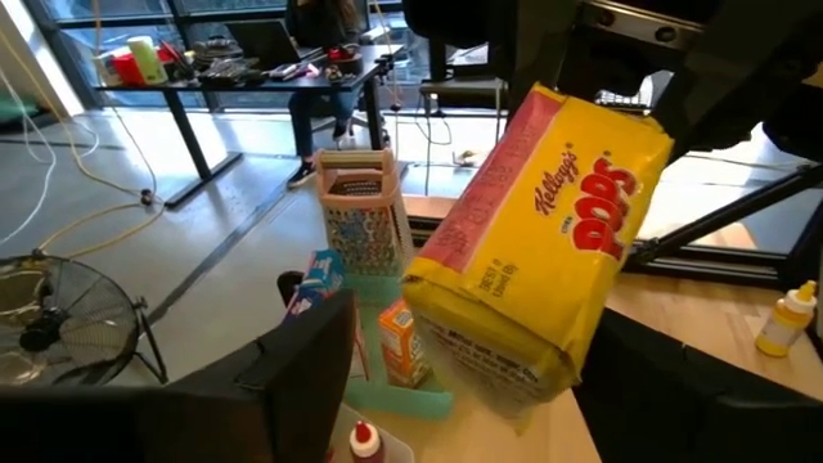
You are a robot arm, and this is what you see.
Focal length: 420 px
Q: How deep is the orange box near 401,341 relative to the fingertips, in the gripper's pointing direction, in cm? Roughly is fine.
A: 32 centimetres from the fingertips.
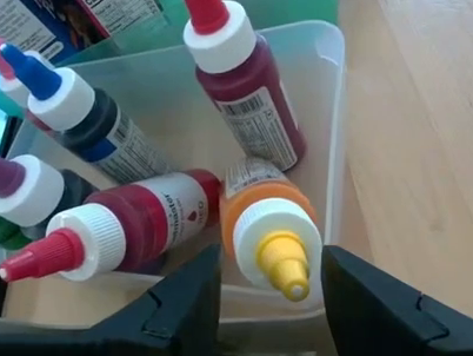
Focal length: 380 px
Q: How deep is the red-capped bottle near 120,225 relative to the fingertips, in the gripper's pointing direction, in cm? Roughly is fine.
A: 4 centimetres from the fingertips.
